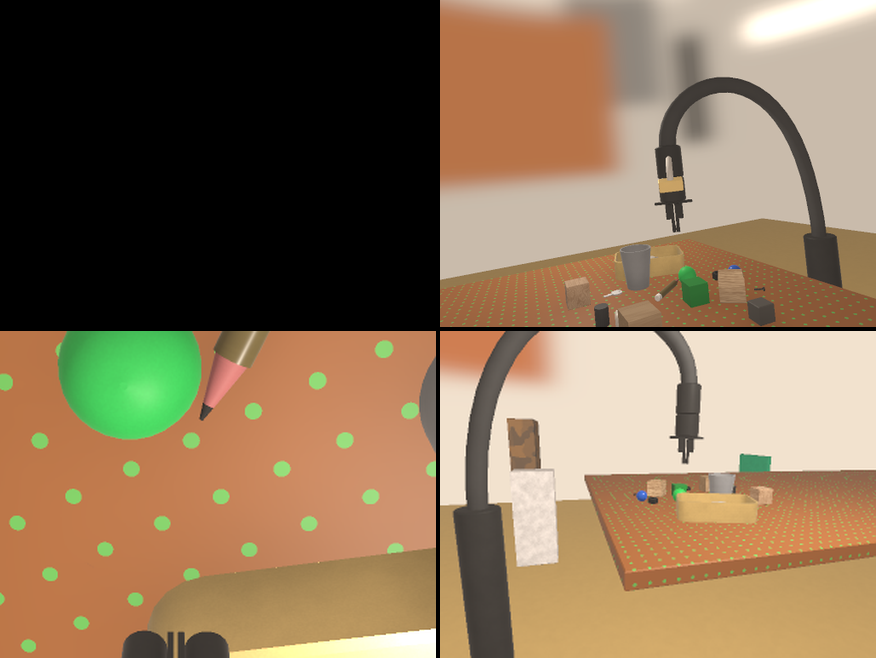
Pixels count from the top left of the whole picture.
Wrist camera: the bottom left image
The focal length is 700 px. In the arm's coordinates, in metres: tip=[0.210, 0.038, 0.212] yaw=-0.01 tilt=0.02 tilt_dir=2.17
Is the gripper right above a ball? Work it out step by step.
Ball: at (130, 367)
Where the gripper would land: (183, 438)
Error right in the image: about -0.013 m
Error up in the image: about 0.033 m
Image right, in the arm's axes = (cos(yaw), sin(yaw)) = (cos(-0.01), sin(-0.01)) = (1.000, -0.010)
Image up, in the arm's axes = (-sin(yaw), cos(yaw)) = (0.010, 1.000)
Move = error right * image right + error up * image up = -0.013 * (1.000, -0.010) + 0.033 * (0.010, 1.000) = (-0.013, 0.033) m
Goal = tip + move = (0.210, 0.038) + (-0.013, 0.033) = (0.197, 0.071) m
Distance to move = sqrt((-0.013)^2 + 0.033^2) = 0.035 m
Lined up (within 0.02 m)? 0.035 >= 0.02, so no
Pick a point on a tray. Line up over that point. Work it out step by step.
Tray: at (367, 620)
Where the gripper would land: (183, 438)
Error right in the image: about 0.053 m
Error up in the image: about -0.041 m
Image right, in the arm's axes = (cos(yaw), sin(yaw)) = (cos(-0.01), sin(-0.01)) = (1.000, -0.010)
Image up, in the arm's axes = (-sin(yaw), cos(yaw)) = (0.010, 1.000)
Move = error right * image right + error up * image up = 0.053 * (1.000, -0.010) + (-0.041) * (0.010, 1.000) = (0.053, -0.042) m
Goal = tip + move = (0.210, 0.038) + (0.053, -0.042) = (0.263, -0.004) m
Distance to move = sqrt(0.053^2 + (-0.042)^2) = 0.068 m
Lined up to begin with (within 0.02 m)? 0.068 >= 0.02, so no
